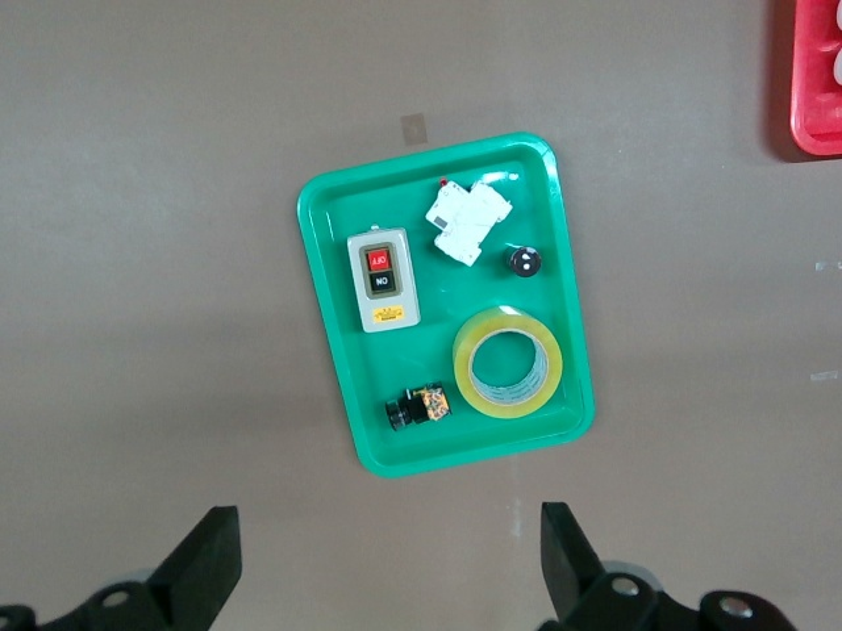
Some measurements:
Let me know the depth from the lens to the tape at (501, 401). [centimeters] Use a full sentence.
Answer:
The tape at (501, 401) lies at roughly 53.7 cm from the camera.
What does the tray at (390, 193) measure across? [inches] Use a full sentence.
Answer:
In reality, the tray at (390, 193) is 10.4 in wide.
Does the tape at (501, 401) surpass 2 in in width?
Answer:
Yes.
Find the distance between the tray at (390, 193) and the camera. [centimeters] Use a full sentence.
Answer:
The tray at (390, 193) lies at roughly 53.2 cm from the camera.
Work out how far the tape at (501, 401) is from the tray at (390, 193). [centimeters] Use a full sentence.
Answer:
A straight line from the tape at (501, 401) to the tray at (390, 193) would be 24.7 cm long.
